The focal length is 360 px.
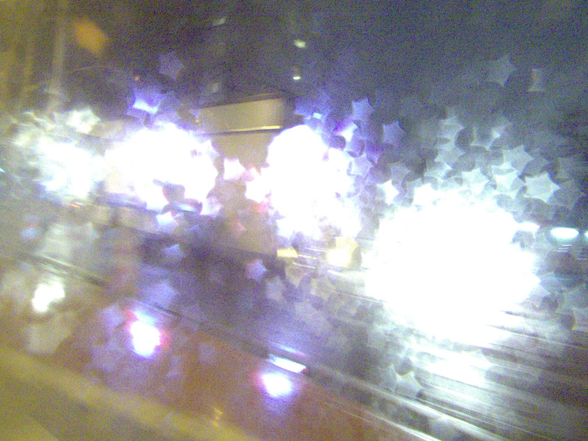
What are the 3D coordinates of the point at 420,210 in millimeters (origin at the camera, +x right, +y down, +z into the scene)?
(6803, -543, 19294)

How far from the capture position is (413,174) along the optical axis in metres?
17.6

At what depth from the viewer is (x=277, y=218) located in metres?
10.1

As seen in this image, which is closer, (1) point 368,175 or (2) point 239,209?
(2) point 239,209

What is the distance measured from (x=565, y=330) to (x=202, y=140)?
10316 mm

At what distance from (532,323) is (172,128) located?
451 inches

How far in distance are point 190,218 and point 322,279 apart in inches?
152

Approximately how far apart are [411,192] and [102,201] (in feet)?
44.1

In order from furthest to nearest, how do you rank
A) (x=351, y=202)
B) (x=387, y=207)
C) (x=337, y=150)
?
(x=387, y=207) > (x=351, y=202) > (x=337, y=150)

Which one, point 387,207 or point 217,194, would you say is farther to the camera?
point 387,207

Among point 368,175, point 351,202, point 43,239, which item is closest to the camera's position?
point 43,239

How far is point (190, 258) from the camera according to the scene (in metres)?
9.52

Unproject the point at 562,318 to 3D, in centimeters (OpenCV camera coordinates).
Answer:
(600, 209, 790)

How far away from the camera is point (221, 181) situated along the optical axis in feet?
35.5

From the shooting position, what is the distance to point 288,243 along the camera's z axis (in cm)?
993

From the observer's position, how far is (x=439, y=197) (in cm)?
2174

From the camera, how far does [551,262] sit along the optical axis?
31.1 meters

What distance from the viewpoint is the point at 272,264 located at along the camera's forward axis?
9.94 meters

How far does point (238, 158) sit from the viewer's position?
10.5 meters

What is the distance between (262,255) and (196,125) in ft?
15.5

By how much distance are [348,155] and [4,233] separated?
9871mm

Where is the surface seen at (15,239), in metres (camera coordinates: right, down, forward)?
(-6.70, 0.44, 8.87)
